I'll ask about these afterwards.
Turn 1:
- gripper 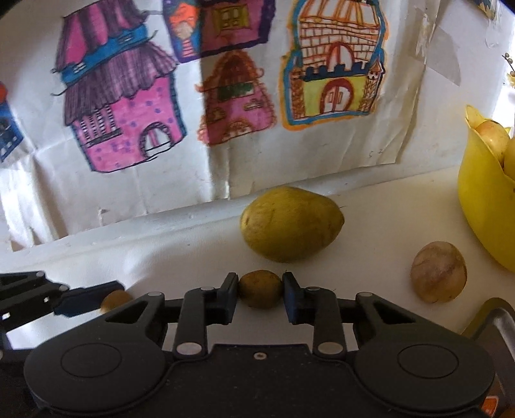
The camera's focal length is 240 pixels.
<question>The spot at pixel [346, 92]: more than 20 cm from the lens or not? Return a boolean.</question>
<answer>false</answer>
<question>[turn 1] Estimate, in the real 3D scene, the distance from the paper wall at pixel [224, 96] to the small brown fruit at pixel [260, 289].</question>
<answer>11.2 cm</answer>
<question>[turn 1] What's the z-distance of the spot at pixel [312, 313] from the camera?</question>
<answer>9.4 cm</answer>
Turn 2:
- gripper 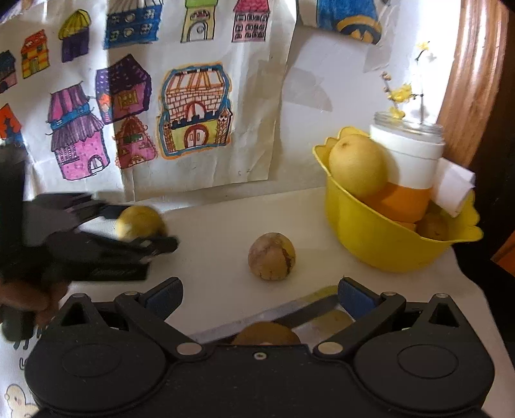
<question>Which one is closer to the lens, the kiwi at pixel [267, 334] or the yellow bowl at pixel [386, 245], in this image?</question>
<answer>the kiwi</answer>
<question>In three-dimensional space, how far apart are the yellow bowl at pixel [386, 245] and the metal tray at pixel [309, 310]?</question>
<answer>9.6 cm</answer>
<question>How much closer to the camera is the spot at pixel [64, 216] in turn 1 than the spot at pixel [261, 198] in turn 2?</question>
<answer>20.3 cm</answer>
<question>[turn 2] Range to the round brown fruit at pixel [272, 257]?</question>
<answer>22.3 cm</answer>
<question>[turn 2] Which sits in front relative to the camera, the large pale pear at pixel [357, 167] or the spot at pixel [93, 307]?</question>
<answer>the spot at pixel [93, 307]</answer>
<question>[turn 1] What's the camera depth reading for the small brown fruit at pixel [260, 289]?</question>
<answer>13.0 cm</answer>
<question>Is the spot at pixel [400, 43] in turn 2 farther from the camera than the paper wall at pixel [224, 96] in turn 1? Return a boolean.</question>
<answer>true</answer>
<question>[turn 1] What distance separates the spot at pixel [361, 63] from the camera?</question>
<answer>12.9 cm</answer>
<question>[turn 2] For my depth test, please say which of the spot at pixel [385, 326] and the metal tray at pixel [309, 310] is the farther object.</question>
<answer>the metal tray at pixel [309, 310]</answer>
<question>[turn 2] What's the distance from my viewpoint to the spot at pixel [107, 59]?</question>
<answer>15.6 cm</answer>
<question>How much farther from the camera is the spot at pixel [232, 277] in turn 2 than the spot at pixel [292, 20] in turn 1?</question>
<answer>14.4 cm</answer>
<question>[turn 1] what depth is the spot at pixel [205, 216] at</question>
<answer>19.9 cm</answer>
